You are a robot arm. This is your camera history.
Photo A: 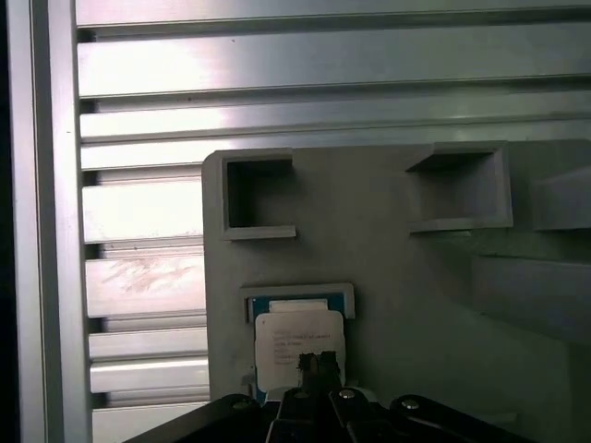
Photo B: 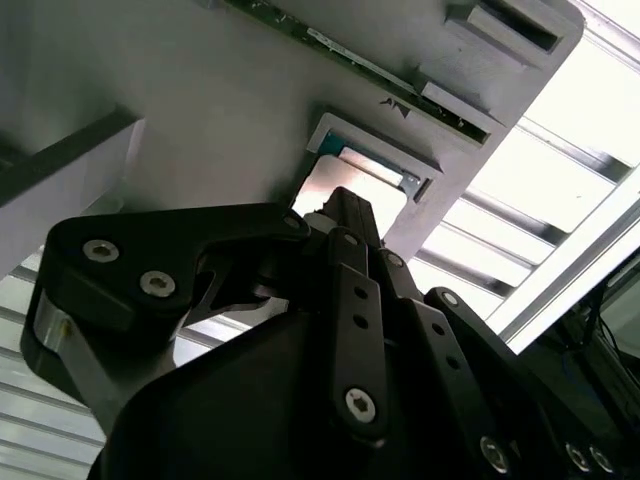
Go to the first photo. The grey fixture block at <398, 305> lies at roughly nineteen centimetres from the camera.
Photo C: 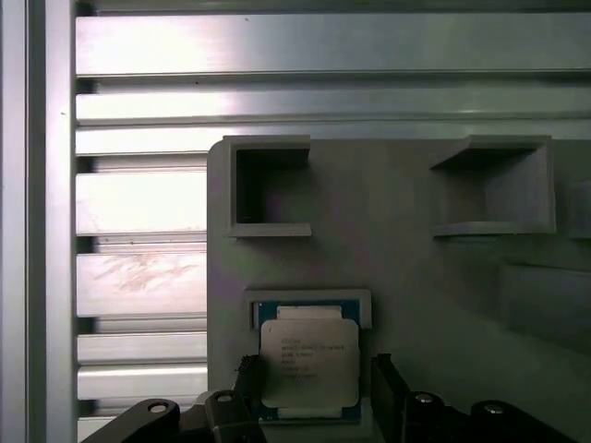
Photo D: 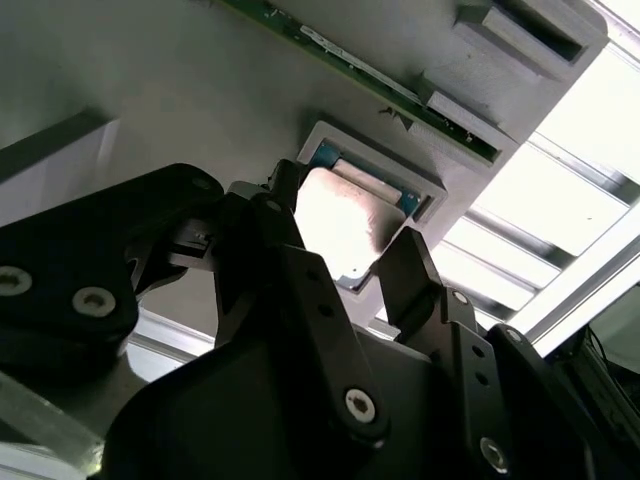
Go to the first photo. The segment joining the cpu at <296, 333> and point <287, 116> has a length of twelve centimetres.
